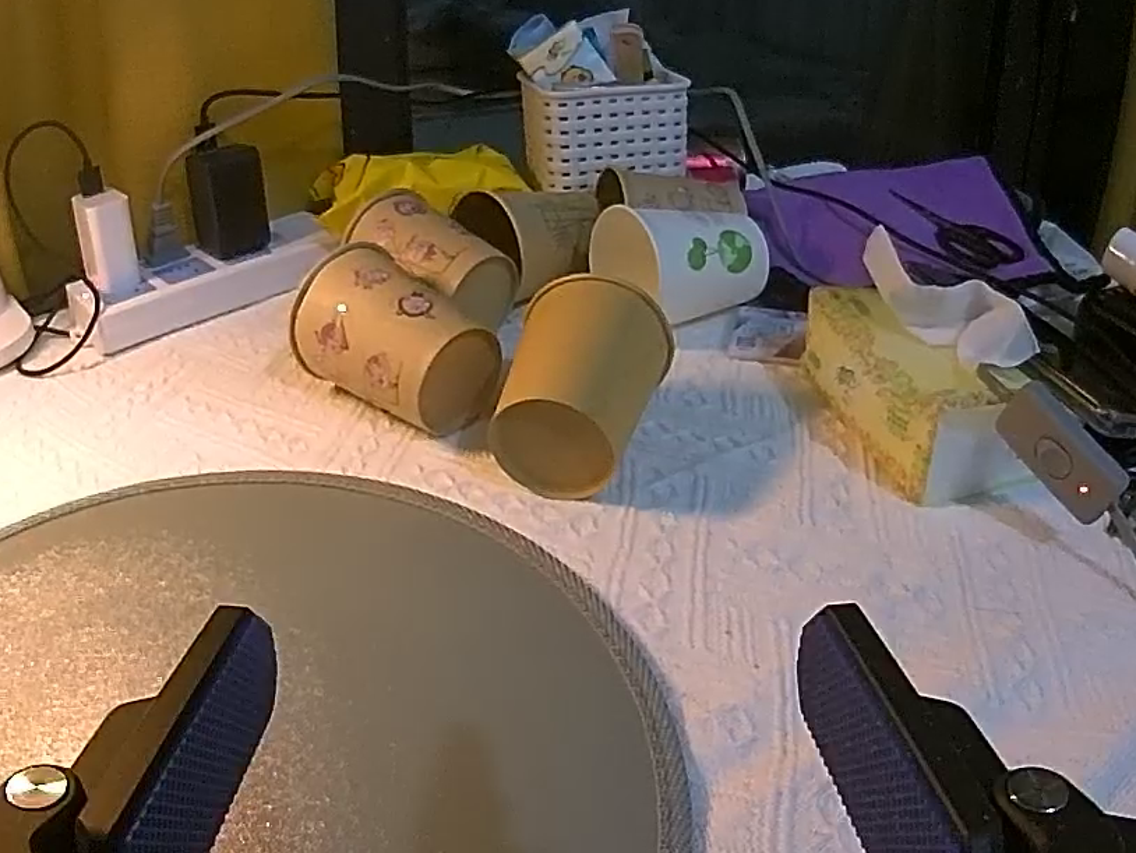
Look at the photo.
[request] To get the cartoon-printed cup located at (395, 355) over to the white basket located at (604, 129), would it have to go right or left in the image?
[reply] right
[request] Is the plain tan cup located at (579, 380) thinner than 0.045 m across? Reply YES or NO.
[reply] NO
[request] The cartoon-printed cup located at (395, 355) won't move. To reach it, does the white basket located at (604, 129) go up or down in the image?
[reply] down
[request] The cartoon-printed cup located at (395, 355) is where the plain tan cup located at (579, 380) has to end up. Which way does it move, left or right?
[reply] left
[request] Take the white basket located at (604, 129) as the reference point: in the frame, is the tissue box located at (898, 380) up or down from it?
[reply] down
